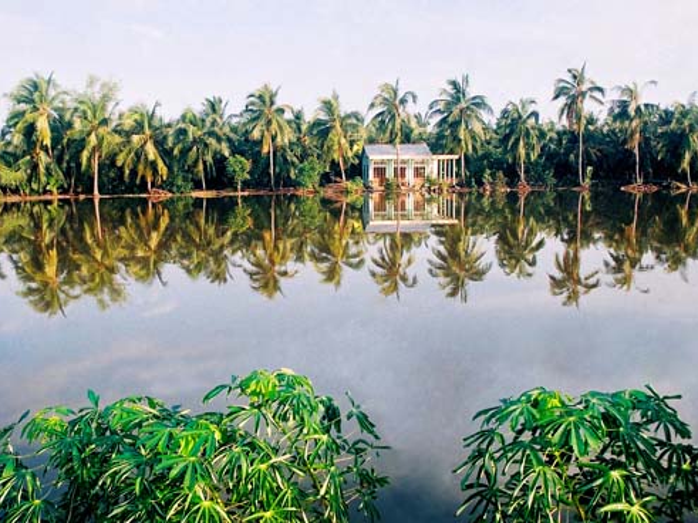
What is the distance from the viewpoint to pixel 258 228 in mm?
20788

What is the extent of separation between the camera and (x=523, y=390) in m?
6.00

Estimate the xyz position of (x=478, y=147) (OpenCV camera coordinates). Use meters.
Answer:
(8.58, -7.59, 42.43)

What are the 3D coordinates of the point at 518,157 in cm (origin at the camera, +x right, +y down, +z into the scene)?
(1084, -669, 4093)

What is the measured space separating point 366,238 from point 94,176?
24.8 metres

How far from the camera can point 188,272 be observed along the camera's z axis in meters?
13.3

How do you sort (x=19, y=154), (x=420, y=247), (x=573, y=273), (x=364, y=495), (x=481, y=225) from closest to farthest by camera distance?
(x=364, y=495), (x=573, y=273), (x=420, y=247), (x=481, y=225), (x=19, y=154)

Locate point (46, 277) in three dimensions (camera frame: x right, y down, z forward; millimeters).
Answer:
(-6083, 328, 12967)

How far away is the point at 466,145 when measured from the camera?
4110cm

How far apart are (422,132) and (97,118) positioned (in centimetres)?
2439

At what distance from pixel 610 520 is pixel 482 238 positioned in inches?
565

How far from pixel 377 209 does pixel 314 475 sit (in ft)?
83.5

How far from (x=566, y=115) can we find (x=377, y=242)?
89.0 feet

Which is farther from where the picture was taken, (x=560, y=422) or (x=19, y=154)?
(x=19, y=154)

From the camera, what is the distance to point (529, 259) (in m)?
14.0

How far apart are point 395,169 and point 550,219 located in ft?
66.9

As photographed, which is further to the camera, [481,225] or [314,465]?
[481,225]

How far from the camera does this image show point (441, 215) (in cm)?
2499

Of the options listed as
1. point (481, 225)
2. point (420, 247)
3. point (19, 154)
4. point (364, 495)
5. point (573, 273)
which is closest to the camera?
point (364, 495)

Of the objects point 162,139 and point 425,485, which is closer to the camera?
point 425,485

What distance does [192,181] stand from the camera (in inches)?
1641

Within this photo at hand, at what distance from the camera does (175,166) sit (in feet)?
128

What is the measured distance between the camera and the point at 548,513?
3.12 metres
